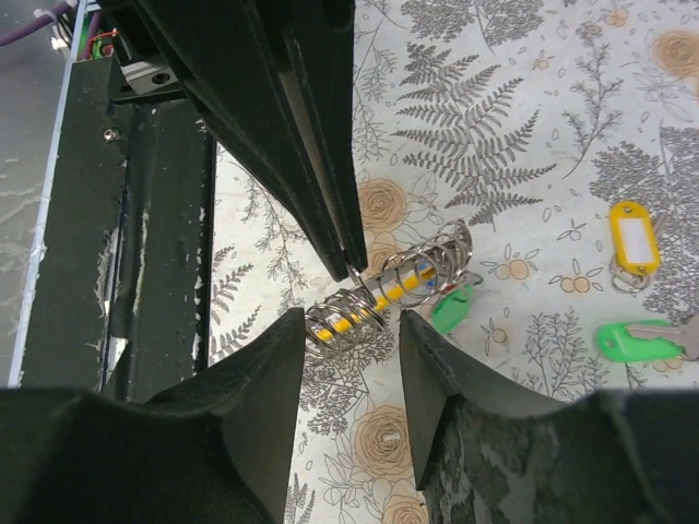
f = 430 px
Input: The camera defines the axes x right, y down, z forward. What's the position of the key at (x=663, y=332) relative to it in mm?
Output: 168, 35, 229
